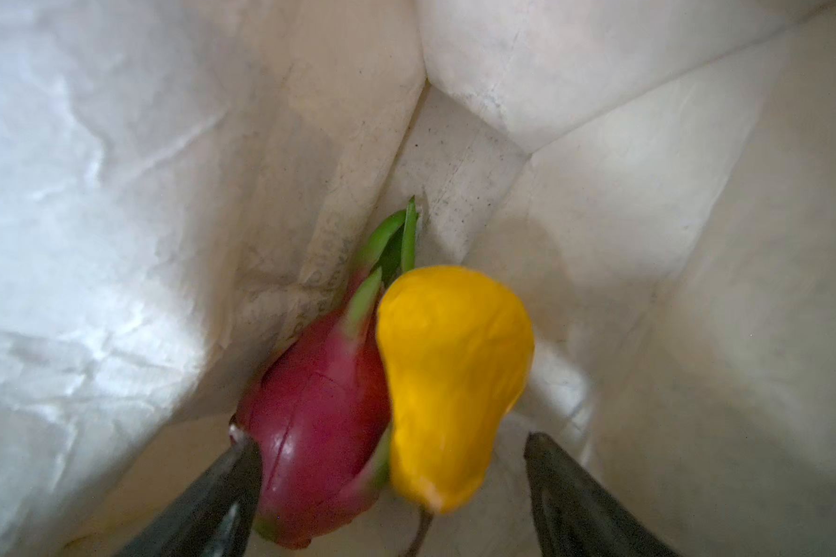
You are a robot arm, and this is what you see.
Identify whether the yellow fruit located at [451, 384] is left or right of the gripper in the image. right
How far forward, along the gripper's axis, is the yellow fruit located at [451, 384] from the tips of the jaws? 1.6 cm
